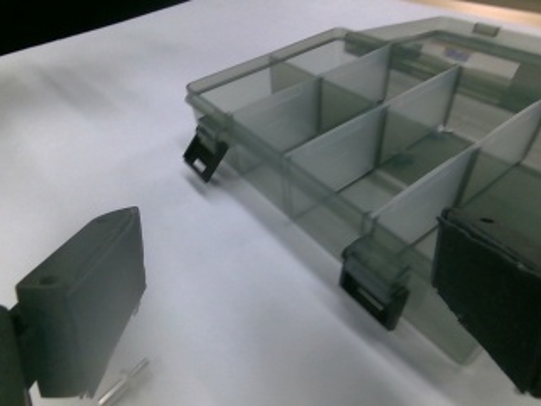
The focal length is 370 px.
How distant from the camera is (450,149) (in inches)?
6.46

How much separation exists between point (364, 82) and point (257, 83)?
0.069 metres

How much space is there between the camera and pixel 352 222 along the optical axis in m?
0.135

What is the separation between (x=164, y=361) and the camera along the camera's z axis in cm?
14.0

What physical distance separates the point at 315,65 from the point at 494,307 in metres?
0.224

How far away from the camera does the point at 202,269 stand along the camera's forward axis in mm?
171

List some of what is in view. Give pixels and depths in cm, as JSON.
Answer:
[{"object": "pin", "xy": [124, 383], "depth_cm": 13.0}, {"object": "box", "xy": [408, 137], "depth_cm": 18.1}, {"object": "latch", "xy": [372, 293], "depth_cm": 13.6}]

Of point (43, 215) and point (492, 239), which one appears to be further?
point (43, 215)

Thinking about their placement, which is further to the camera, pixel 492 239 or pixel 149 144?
pixel 149 144

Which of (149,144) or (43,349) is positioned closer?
(43,349)

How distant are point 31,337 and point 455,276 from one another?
87 millimetres

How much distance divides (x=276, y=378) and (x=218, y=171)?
126 mm

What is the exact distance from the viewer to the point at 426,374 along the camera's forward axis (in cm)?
13.1

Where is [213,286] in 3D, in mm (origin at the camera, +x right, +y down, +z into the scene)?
(-25, 37, 164)

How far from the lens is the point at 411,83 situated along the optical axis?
241mm

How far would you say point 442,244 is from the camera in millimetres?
90

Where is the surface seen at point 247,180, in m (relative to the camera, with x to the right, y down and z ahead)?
(-0.013, -0.013, 0.207)

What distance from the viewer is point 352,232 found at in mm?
137
